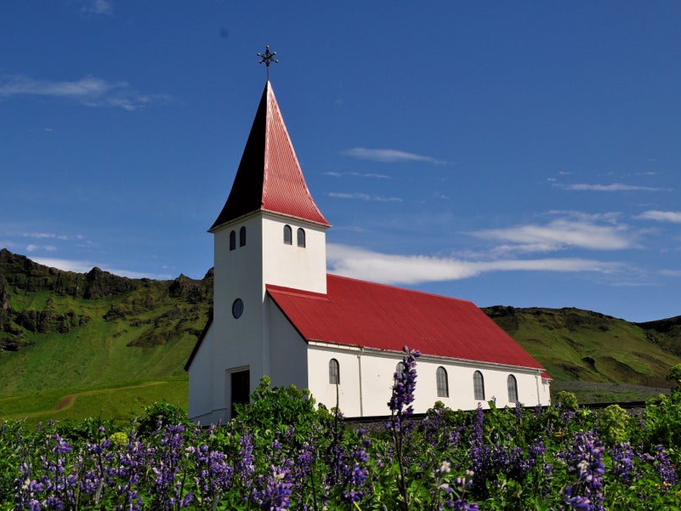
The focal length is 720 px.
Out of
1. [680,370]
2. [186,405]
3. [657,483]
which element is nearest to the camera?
[657,483]

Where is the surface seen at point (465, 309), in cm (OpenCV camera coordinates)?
(766, 334, 4442)

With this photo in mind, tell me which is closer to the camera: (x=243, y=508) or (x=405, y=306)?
(x=243, y=508)

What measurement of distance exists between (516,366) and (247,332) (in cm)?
1575

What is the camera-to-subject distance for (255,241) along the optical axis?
3228cm

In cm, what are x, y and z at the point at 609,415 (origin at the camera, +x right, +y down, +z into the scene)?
(454, 270, 1225)

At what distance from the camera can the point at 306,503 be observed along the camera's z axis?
4.64 meters

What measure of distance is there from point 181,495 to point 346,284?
106 feet

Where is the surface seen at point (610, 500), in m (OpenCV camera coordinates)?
(2.01, 1.82, 5.39)

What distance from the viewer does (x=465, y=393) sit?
35.9 meters

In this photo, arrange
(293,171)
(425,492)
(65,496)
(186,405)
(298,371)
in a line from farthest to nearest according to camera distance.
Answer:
(186,405) → (293,171) → (298,371) → (425,492) → (65,496)

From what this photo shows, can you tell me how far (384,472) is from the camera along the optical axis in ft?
19.9

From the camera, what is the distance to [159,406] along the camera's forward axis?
23.3 metres

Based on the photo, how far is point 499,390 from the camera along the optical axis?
38.3m

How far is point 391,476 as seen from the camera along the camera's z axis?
5973 millimetres

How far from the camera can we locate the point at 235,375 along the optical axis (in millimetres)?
32432

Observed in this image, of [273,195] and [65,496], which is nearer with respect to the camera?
[65,496]

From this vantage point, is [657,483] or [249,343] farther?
[249,343]

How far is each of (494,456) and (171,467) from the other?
9.73 feet

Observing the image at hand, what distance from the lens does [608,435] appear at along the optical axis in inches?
431

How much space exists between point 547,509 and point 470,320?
127 ft

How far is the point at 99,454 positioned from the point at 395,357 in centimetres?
2864

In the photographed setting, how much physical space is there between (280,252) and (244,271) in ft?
6.02
